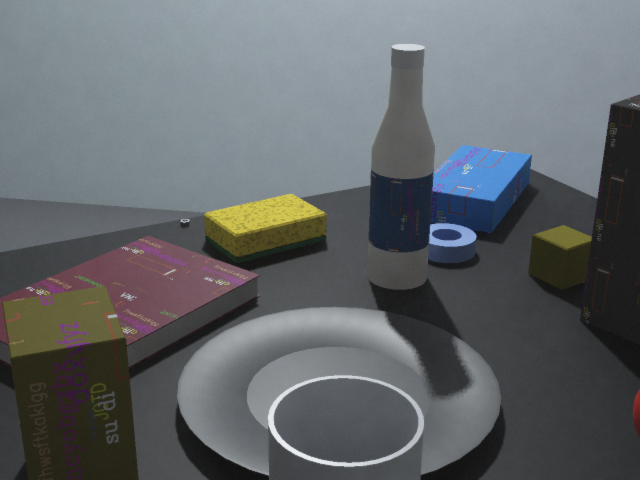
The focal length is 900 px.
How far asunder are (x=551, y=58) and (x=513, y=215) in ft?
7.027

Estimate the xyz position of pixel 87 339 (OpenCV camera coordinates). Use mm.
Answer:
(-139, 59, 537)

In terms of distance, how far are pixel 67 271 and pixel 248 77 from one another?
2.469 m

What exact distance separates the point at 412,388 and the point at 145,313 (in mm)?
242

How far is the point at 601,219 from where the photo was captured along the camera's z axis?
2.557 ft

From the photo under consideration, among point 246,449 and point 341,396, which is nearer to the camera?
point 341,396

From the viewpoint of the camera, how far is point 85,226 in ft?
11.009

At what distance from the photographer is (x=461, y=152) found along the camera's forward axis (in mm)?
1152

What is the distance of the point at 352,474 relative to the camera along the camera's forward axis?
468mm

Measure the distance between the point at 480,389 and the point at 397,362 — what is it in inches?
3.18

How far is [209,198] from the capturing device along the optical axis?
3.467 m

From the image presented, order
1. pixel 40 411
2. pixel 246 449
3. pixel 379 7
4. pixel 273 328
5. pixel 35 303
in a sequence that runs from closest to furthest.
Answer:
pixel 40 411, pixel 35 303, pixel 246 449, pixel 273 328, pixel 379 7

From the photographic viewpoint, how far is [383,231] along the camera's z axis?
86.1 centimetres

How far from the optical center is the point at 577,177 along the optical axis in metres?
3.192

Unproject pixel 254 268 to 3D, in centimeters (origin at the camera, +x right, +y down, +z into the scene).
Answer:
(-6.7, 2.9, 92.1)

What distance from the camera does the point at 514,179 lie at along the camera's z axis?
1.074m
